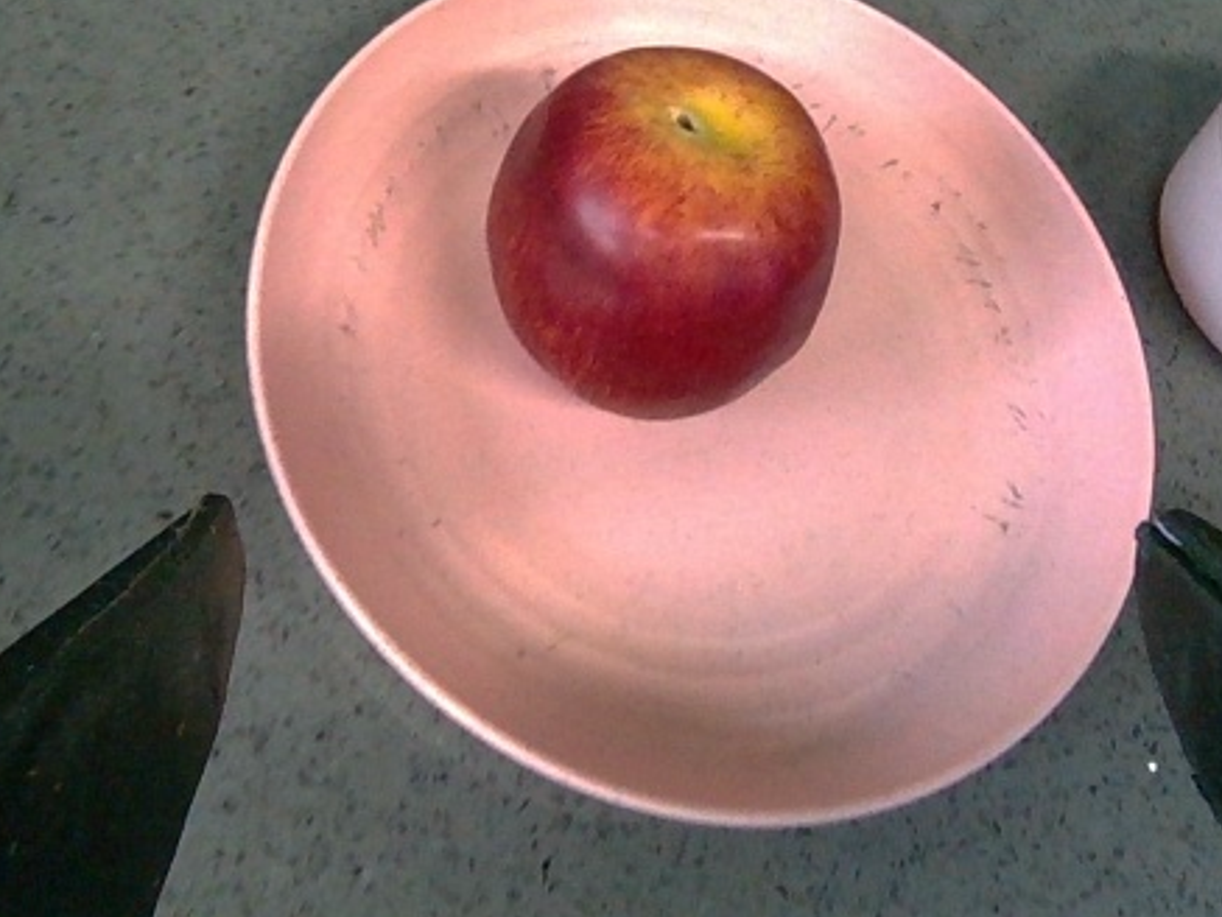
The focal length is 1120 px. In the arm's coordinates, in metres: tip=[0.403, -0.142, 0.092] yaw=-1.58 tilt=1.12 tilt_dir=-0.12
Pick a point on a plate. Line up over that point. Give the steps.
Plate: pixel (795, 602)
Where the gripper would land: (434, 813)
Offset right in the picture ~ 0.080 m
Offset up in the picture ~ 0.049 m
Picture right, in the arm's axes = (cos(yaw), sin(yaw)) = (cos(-1.58), sin(-1.58)) = (-0.009, -1.000)
Picture up, in the arm's axes = (-sin(yaw), cos(yaw)) = (1.000, -0.009)
Move = offset right * picture right + offset up * picture up = 0.080 * (-0.009, -1.000) + 0.049 * (1.000, -0.009) = (0.048, -0.080) m
Goal = tip + move = (0.403, -0.142) + (0.048, -0.080) = (0.451, -0.222) m
Length of the move = sqrt(0.048**2 + (-0.080)**2) = 0.093 m
Lined up before the move (within 0.02 m)? 0.093 >= 0.02, so no
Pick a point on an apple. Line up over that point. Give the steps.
Apple: pixel (666, 208)
Where the gripper would land: (434, 813)
Offset right in the picture ~ 0.027 m
Offset up in the picture ~ 0.102 m
Picture right, in the arm's axes = (cos(yaw), sin(yaw)) = (cos(-1.58), sin(-1.58)) = (-0.009, -1.000)
Picture up, in the arm's axes = (-sin(yaw), cos(yaw)) = (1.000, -0.009)
Move = offset right * picture right + offset up * picture up = 0.027 * (-0.009, -1.000) + 0.102 * (1.000, -0.009) = (0.102, -0.028) m
Goal = tip + move = (0.403, -0.142) + (0.102, -0.028) = (0.505, -0.170) m
Length of the move = sqrt(0.102**2 + (-0.028)**2) = 0.106 m
Lined up before the move (within 0.02 m)? 0.106 >= 0.02, so no
